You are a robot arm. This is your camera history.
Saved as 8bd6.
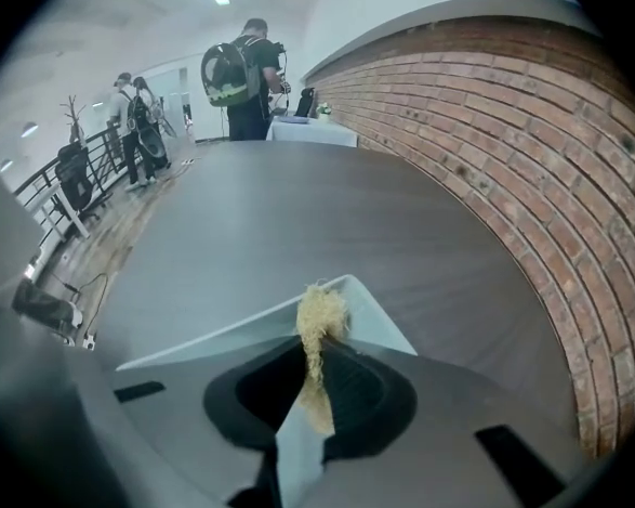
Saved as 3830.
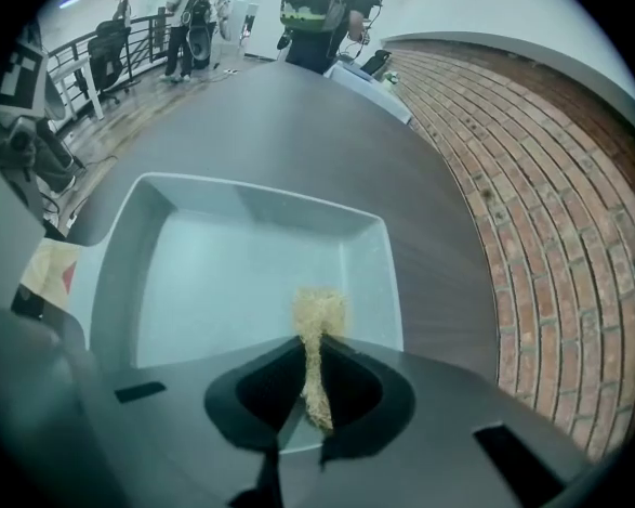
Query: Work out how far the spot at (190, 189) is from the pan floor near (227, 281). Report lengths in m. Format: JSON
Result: {"result_m": 0.072}
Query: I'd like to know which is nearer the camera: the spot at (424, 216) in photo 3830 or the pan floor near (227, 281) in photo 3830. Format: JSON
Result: {"result": "pan floor near (227, 281) in photo 3830"}
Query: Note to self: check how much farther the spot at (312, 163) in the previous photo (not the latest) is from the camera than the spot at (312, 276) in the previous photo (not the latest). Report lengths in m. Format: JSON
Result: {"result_m": 0.224}
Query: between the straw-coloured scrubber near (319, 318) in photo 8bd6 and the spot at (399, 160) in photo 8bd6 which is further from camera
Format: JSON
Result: {"result": "spot at (399, 160) in photo 8bd6"}
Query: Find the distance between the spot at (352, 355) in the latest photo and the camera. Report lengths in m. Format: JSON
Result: {"result_m": 0.075}
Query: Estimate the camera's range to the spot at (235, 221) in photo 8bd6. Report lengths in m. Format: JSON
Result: {"result_m": 0.213}
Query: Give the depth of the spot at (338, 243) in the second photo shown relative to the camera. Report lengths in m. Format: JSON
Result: {"result_m": 0.161}
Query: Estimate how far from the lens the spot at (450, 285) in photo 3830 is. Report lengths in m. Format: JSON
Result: {"result_m": 0.228}
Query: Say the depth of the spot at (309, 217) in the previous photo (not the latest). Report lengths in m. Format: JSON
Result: {"result_m": 0.241}
